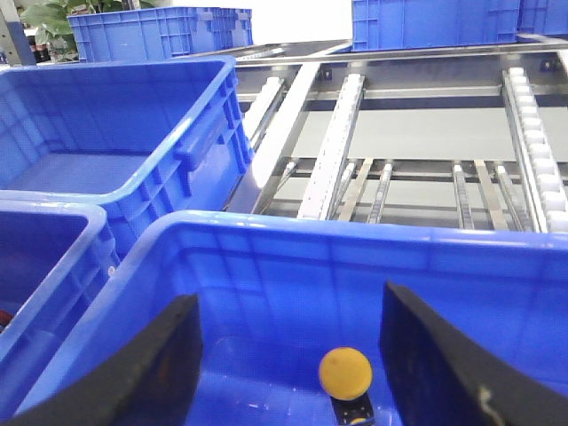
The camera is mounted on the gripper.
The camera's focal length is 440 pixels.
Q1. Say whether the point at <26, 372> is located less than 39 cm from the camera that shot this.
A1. Yes

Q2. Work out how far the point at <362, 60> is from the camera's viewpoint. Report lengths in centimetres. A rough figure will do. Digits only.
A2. 95

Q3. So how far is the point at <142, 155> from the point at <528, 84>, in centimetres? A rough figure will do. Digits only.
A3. 71

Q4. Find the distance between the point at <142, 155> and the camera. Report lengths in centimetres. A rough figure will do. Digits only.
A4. 77

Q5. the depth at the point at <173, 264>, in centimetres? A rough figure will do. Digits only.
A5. 37

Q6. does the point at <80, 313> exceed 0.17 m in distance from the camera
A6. Yes

